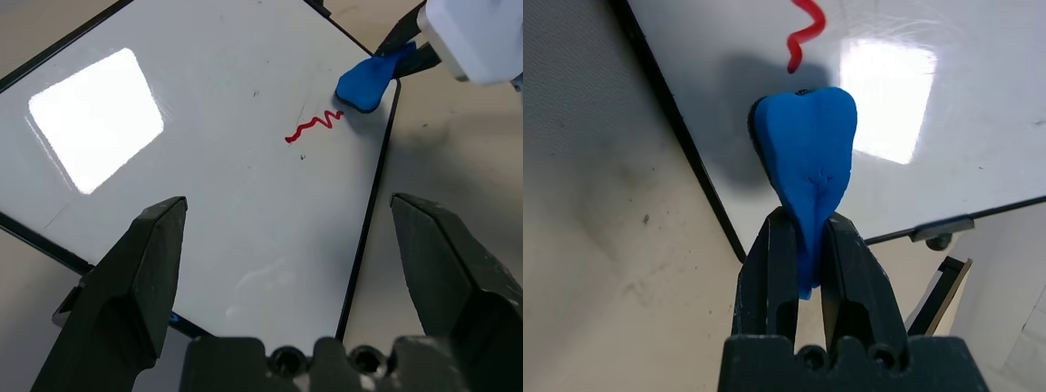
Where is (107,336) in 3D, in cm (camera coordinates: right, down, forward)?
(-3.3, 3.0, 7.6)

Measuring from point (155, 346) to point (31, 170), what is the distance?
10.6cm

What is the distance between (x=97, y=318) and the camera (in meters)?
0.073

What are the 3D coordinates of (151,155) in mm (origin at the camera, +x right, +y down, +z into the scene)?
(-56, -20, 180)

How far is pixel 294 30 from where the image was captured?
288 millimetres

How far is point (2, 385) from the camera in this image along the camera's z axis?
19.9 centimetres

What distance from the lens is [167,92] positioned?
0.667 ft

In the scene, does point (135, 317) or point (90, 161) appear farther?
point (90, 161)

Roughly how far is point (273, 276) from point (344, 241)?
0.055m

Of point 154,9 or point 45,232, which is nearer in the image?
point 45,232

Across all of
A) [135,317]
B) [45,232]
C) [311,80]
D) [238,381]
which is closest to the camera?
[238,381]

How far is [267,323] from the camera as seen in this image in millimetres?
170

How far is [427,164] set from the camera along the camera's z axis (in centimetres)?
26.2

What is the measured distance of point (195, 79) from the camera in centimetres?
21.7

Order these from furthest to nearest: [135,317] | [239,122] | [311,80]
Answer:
[311,80] → [239,122] → [135,317]

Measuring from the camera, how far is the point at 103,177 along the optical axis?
0.164 meters

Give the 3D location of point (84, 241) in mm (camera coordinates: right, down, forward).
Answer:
(-73, 19, 149)

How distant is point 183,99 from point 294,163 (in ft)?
0.251

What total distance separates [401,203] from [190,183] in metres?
0.108

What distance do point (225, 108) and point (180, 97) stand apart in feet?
0.092

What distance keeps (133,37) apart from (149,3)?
36 mm

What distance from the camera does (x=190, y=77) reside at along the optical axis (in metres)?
0.216
